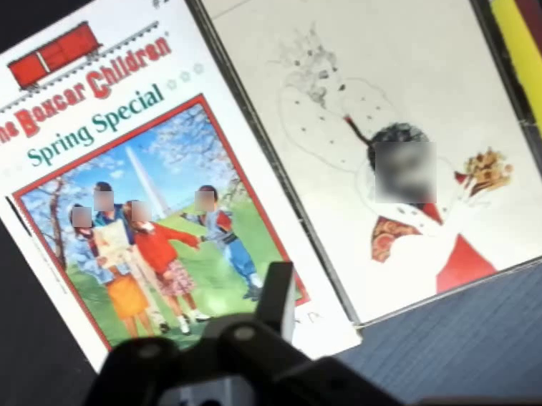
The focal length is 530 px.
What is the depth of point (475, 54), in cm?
23.7
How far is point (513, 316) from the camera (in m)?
0.266
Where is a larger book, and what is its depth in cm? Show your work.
Location: (199, 127)
Endpoints: (24, 255), (489, 51)
Apparent span = √((489 - 24)² + (255 - 51)²) = 508 px
Real span ≈ 25.0 cm
Distance = focal length · real span / apparent span = 530 · 25.0 / 508 = 26.1 cm
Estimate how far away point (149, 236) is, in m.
0.263
